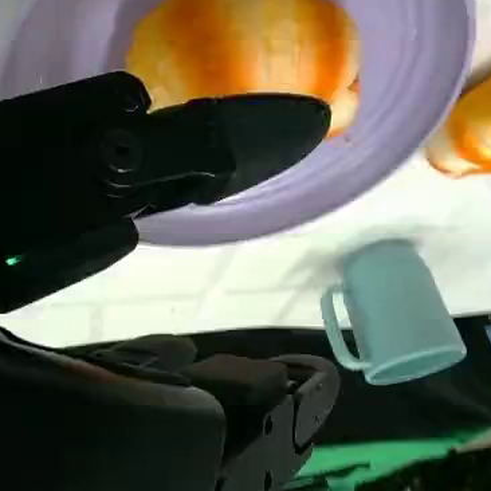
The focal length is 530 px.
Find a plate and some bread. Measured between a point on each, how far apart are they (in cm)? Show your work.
Plate: at (411, 4), depth ~ 20.5 cm
Bread: at (238, 31), depth ~ 16.8 cm
Offset in the image plane ~ 7.4 cm
Depth offset = 20.5 - 16.8 = 3.7 cm
Straight-line distance = sqrt(offset in the image plane**2 + depth offset**2) = sqrt(7.4**2 + 3.7**2) = 8.3 cm
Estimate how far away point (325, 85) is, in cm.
19.0
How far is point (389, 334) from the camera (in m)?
0.381
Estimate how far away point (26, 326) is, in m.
0.418
